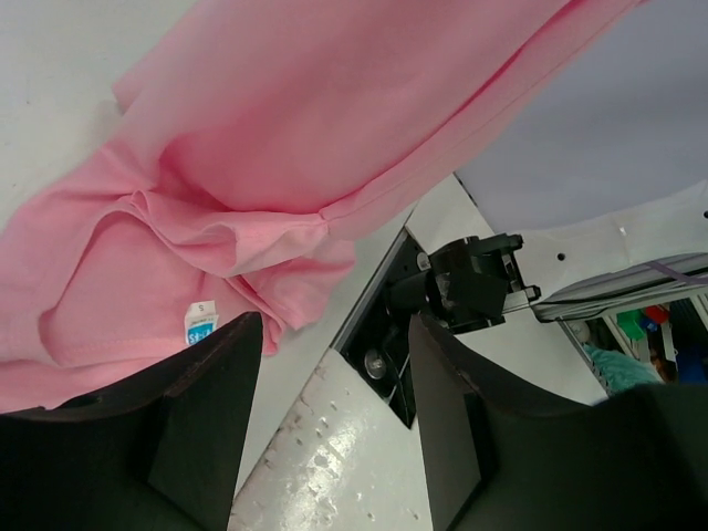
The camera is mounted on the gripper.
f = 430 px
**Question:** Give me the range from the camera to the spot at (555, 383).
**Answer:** Close to 687 millimetres.

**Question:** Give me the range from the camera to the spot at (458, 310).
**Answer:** Close to 377 millimetres.

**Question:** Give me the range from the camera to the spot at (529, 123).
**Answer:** Close to 578 millimetres.

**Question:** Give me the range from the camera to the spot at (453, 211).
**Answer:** Close to 632 millimetres.

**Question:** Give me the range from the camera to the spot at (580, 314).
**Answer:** Close to 673 millimetres.

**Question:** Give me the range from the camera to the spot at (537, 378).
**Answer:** Close to 647 millimetres.

